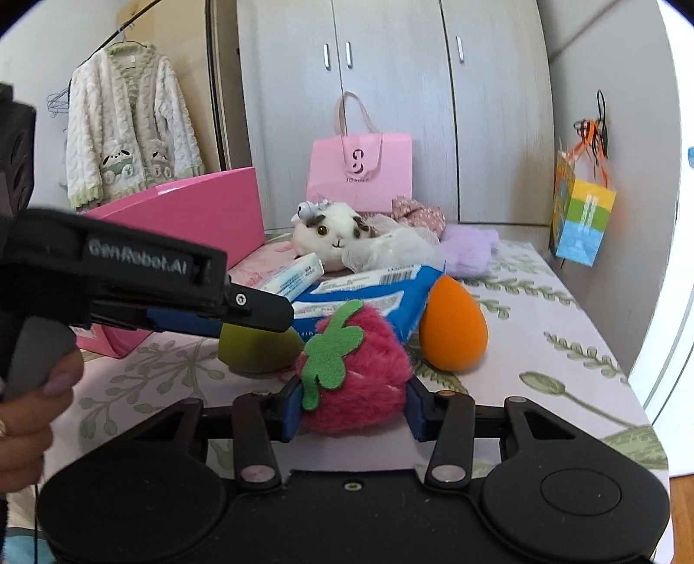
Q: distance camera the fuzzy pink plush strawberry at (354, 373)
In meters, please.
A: around 0.123 meters
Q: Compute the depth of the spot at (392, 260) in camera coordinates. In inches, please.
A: around 9.5 inches
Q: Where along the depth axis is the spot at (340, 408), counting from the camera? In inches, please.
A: around 4.8 inches
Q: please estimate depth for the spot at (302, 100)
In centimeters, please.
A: around 90.8 centimeters
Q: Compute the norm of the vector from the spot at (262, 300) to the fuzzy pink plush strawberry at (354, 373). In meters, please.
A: around 0.050 meters
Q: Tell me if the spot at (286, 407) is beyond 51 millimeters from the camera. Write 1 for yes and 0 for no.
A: 1
